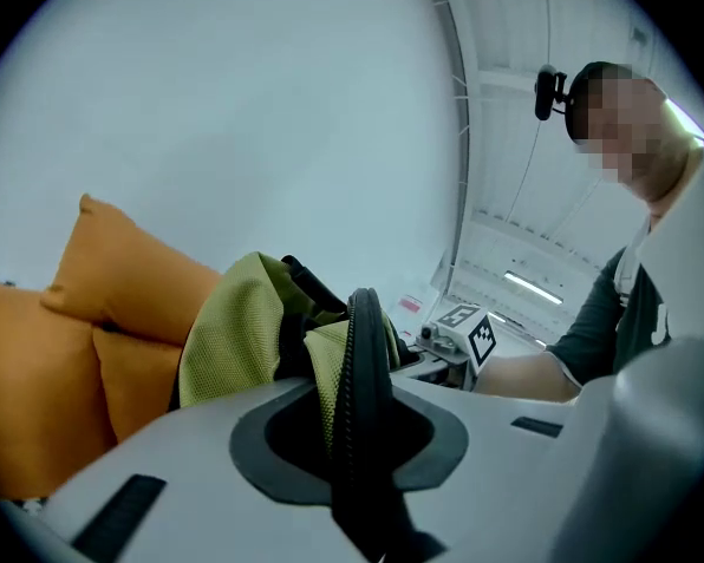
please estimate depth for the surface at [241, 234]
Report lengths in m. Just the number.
0.366
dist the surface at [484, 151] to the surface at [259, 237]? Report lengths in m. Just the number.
2.109
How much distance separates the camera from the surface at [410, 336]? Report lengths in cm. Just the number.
124.8
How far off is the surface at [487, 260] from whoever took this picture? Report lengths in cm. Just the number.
270.7
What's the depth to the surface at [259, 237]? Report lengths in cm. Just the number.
40.6
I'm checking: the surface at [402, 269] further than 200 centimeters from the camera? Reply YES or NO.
NO
